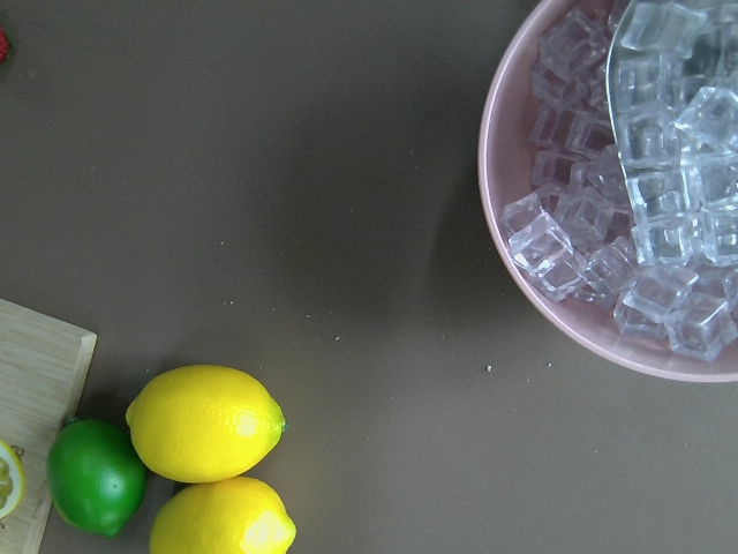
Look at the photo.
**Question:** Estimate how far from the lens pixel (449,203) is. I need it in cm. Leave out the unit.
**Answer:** 33.9

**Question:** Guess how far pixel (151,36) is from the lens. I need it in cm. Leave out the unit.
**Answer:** 35.0

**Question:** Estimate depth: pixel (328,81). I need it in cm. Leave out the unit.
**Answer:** 34.2

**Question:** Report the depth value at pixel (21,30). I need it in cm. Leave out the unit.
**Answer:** 35.7

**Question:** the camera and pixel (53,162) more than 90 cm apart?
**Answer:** no

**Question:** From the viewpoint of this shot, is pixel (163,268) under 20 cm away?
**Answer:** no

